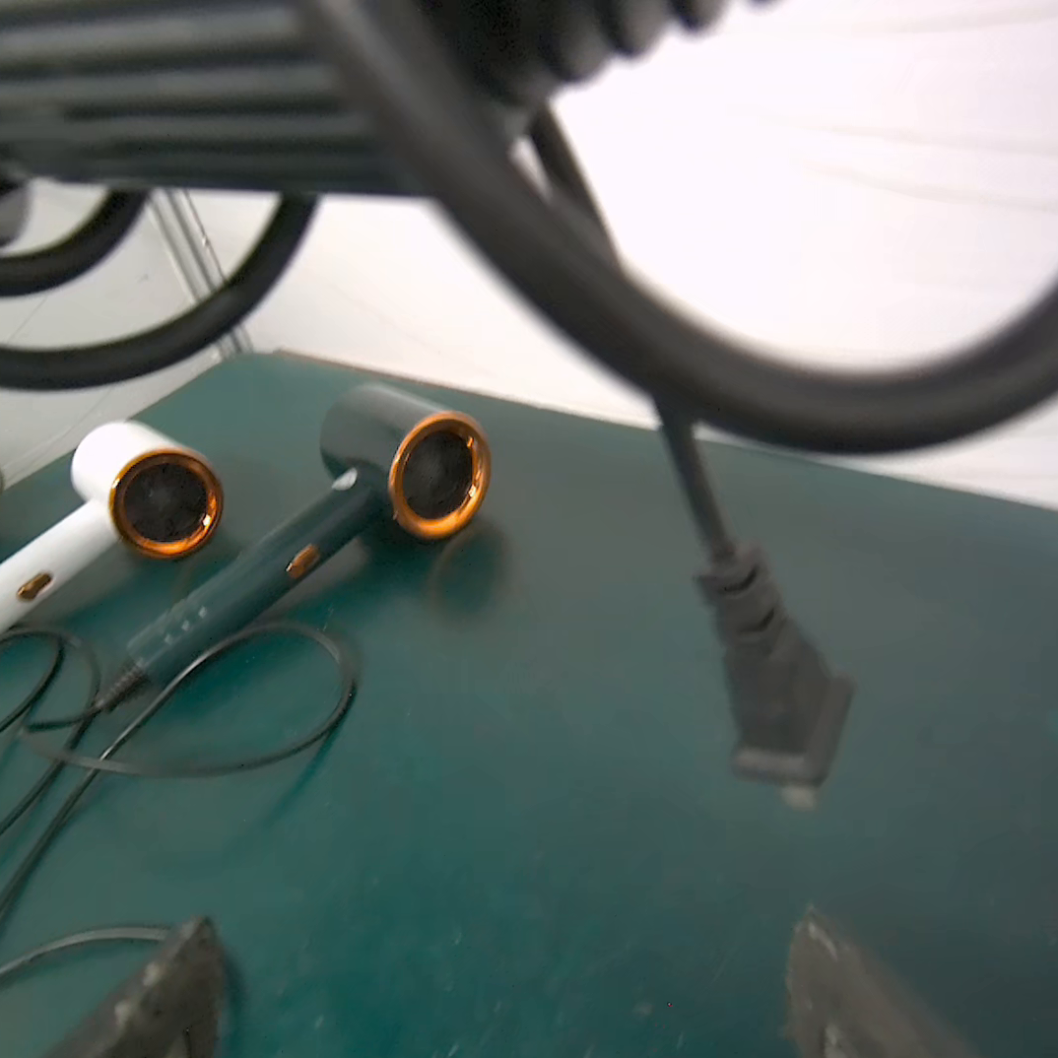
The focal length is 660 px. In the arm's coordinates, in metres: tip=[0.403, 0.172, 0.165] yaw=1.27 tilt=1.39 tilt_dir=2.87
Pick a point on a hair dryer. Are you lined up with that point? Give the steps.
Hair dryer: at (405, 453)
Spot straight below the gripper: (499, 954)
Error right in the picture ≈ -0.074 m
Error up in the picture ≈ 0.327 m
Picture right, in the arm's axes = (cos(yaw), sin(yaw)) = (cos(1.27), sin(1.27)) = (0.296, 0.955)
Picture up, in the arm's axes = (-sin(yaw), cos(yaw)) = (-0.955, 0.296)
Move = error right × picture right + error up × picture up = -0.074 × (0.296, 0.955) + 0.327 × (-0.955, 0.296) = (-0.334, 0.026) m
Target = tip + move = (0.403, 0.172) + (-0.334, 0.026) = (0.069, 0.198) m
Distance to move = √((-0.334)² + 0.026²) = 0.335 m
Lined up (within 0.02 m)? 0.335 ≥ 0.02, so no
